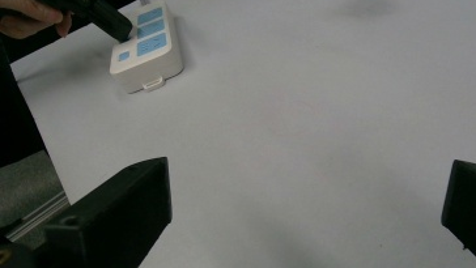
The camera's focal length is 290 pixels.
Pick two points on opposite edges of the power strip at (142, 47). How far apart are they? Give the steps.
Actual size ≈ 7.4 cm
Edges: (113, 54), (177, 41)
Apparent size = √((177 − 113)² + (54 − 41)²) = 65 px
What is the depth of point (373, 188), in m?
0.17
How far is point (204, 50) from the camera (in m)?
0.33
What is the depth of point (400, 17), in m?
0.27
